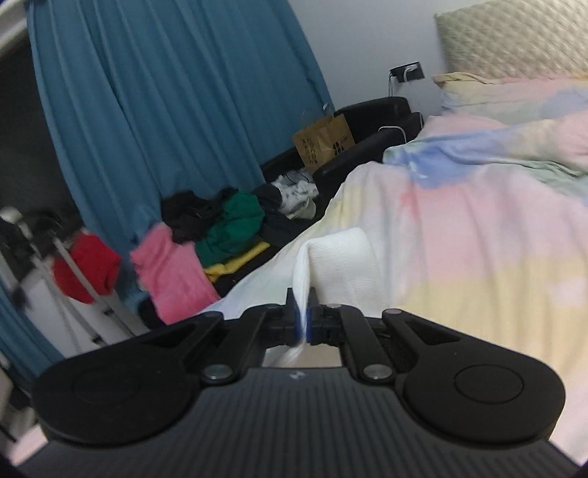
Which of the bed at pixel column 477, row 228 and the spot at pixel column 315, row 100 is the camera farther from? spot at pixel column 315, row 100
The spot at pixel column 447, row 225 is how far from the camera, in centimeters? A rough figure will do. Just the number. 39
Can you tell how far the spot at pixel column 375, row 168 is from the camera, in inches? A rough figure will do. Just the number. 24
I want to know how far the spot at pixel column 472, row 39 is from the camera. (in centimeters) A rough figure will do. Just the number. 67
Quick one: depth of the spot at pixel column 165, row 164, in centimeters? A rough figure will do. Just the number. 124
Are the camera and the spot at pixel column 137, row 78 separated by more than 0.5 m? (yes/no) Yes
